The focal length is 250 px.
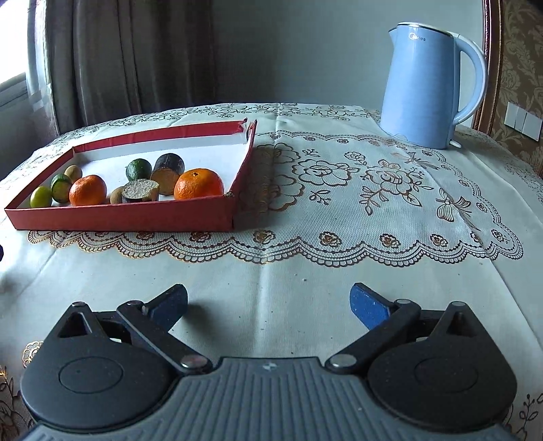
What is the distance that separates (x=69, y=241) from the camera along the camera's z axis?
0.645ft

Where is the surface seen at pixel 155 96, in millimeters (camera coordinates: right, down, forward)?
(-466, -534, 873)

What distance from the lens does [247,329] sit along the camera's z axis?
0.137m

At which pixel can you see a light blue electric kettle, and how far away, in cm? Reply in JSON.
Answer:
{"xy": [429, 85], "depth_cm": 32.0}

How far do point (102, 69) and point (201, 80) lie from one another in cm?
59.6

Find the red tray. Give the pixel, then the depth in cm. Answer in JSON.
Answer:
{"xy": [122, 217], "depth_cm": 19.1}

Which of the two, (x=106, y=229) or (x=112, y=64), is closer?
(x=106, y=229)

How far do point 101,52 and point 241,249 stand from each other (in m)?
0.932

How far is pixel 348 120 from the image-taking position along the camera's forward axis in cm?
46.6

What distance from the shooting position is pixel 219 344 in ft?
0.424

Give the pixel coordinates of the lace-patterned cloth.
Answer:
[373,190]

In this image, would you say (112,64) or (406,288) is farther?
(112,64)

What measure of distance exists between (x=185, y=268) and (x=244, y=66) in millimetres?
1204

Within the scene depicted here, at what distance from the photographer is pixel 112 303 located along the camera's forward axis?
147mm

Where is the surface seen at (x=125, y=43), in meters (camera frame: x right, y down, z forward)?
(-0.533, -0.680, 0.648)

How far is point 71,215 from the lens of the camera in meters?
0.189

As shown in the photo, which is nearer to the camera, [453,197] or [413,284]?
[413,284]

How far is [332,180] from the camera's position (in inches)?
10.52

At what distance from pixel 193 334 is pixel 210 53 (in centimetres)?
135.8

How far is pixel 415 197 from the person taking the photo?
0.806 feet
